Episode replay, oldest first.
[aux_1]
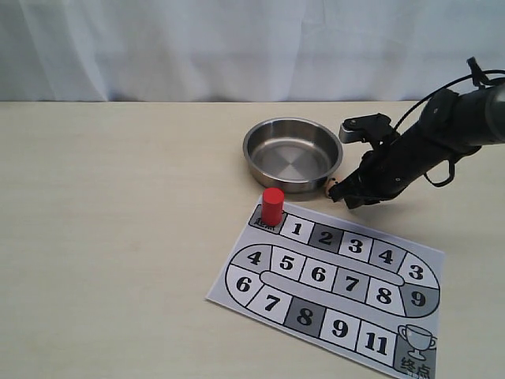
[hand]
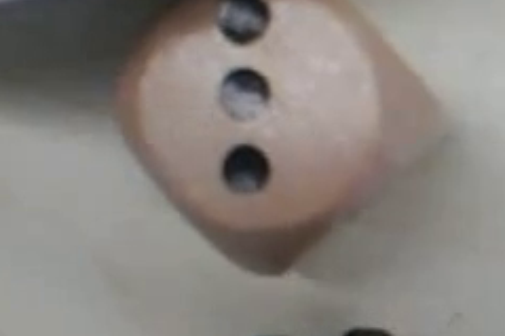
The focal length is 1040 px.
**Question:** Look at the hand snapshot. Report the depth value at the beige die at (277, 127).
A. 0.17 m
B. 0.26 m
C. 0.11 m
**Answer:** C. 0.11 m

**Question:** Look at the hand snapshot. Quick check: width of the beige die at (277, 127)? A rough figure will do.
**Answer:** 0.03 m

